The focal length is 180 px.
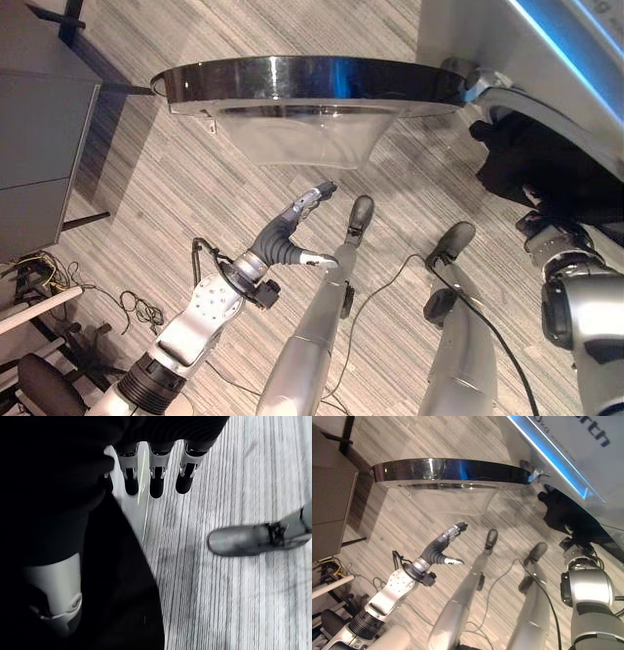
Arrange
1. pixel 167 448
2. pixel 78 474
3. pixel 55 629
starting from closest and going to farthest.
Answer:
pixel 78 474 < pixel 55 629 < pixel 167 448

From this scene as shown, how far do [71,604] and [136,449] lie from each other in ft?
0.346

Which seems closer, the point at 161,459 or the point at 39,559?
the point at 39,559

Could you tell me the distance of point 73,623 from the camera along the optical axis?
8.1cm

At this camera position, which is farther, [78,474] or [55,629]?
[55,629]

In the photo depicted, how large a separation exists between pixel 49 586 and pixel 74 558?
0.048ft

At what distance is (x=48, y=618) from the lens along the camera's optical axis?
0.228 ft

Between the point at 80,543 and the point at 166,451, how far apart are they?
0.097 m

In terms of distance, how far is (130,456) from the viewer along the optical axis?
0.468 feet

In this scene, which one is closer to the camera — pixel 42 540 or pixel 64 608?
pixel 42 540

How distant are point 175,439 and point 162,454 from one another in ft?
0.140

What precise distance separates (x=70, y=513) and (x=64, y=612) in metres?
0.048

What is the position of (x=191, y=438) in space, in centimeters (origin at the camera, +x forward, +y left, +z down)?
(8.9, -1.7, -4.6)

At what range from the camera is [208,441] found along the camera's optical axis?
0.309 ft

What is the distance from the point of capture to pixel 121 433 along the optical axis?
0.061m

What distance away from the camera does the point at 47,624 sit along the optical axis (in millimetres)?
71

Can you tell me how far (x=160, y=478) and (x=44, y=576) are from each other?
0.427 feet

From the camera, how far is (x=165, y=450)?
12.3 centimetres

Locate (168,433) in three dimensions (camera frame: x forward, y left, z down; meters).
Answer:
(0.084, -0.006, -0.046)

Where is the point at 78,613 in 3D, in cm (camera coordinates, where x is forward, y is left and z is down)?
(8.2, 3.8, 3.9)

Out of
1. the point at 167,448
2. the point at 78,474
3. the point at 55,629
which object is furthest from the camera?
the point at 167,448

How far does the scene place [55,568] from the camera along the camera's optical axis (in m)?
0.061

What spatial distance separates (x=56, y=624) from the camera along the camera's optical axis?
0.073 m
